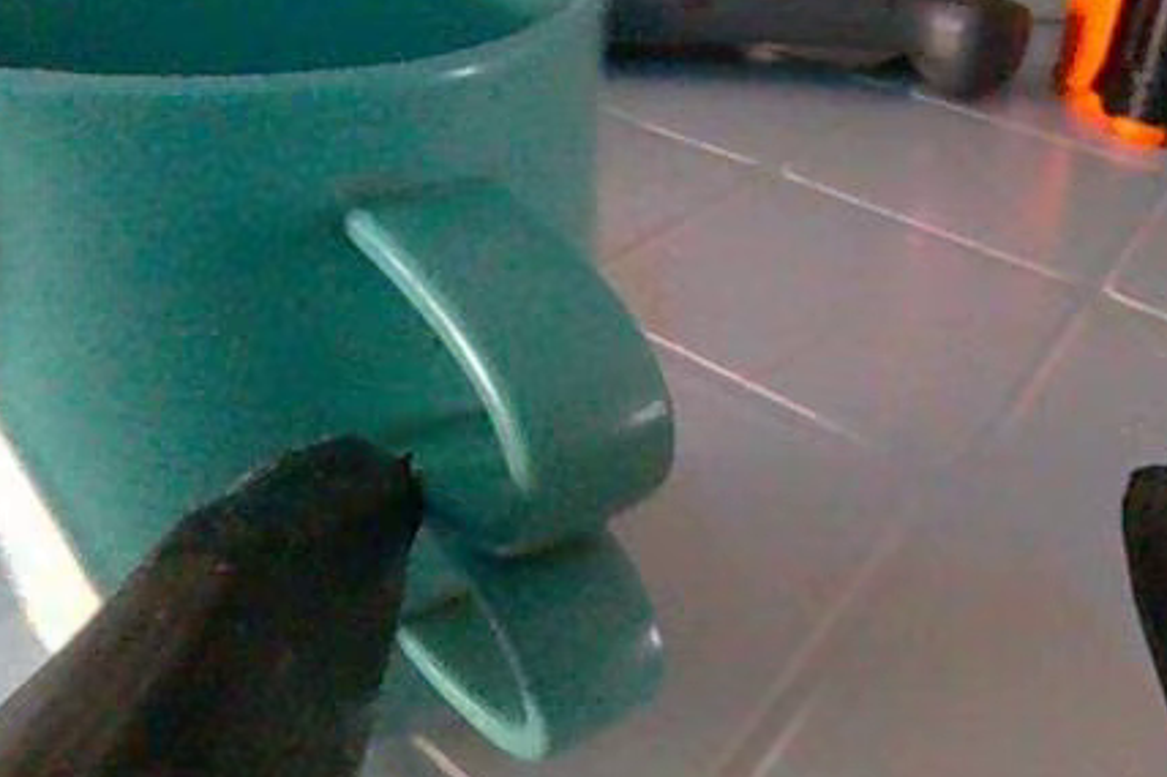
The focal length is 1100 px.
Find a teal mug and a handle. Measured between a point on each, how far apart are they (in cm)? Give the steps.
Teal mug: pixel (227, 186), depth ≈ 9.3 cm
Handle: pixel (560, 363), depth ≈ 9.1 cm
Difference across the image ≈ 3.2 cm
Depth difference = 9.3 − 9.1 = 0.2 cm
Straight-line distance = √(difference across the image² + depth difference²) = √(3.2² + 0.2²) = 3.2 cm
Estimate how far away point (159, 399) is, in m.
0.103
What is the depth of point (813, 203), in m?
0.322
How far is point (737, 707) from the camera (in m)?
0.158
